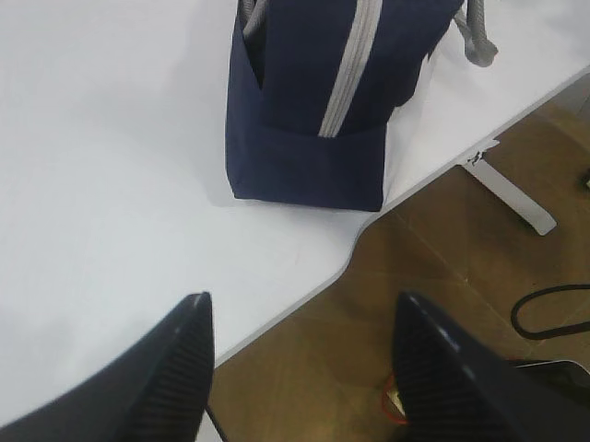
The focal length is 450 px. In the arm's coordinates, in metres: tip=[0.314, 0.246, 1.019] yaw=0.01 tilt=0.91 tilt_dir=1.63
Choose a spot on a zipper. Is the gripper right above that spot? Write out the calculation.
Zipper: at (361, 37)
Spot straight below the gripper: (321, 428)
Error right in the picture ≈ 0.032 m
Error up in the picture ≈ 0.202 m
Picture right, in the arm's axes = (cos(yaw), sin(yaw)) = (cos(0.01), sin(0.01)) = (1.000, 0.010)
Picture up, in the arm's axes = (-sin(yaw), cos(yaw)) = (-0.010, 1.000)
Move = error right · picture right + error up · picture up = 0.032 · (1.000, 0.010) + 0.202 · (-0.010, 1.000) = (0.030, 0.202) m
New position = tip + move = (0.314, 0.246) + (0.030, 0.202) = (0.344, 0.448) m
Distance to move = √(0.030² + 0.202²) = 0.204 m
Lined up (within 0.02 m)? 0.204 ≥ 0.02, so no
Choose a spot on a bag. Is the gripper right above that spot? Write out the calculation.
Bag: at (323, 69)
Spot straight below the gripper: (321, 428)
Error right in the picture ≈ 0.008 m
Error up in the picture ≈ 0.194 m
Picture right, in the arm's axes = (cos(yaw), sin(yaw)) = (cos(0.01), sin(0.01)) = (1.000, 0.010)
Picture up, in the arm's axes = (-sin(yaw), cos(yaw)) = (-0.010, 1.000)
Move = error right · picture right + error up · picture up = 0.008 · (1.000, 0.010) + 0.194 · (-0.010, 1.000) = (0.006, 0.194) m
New position = tip + move = (0.314, 0.246) + (0.006, 0.194) = (0.320, 0.440) m
Distance to move = √(0.006² + 0.194²) = 0.194 m
Lined up (within 0.02 m)? 0.194 ≥ 0.02, so no
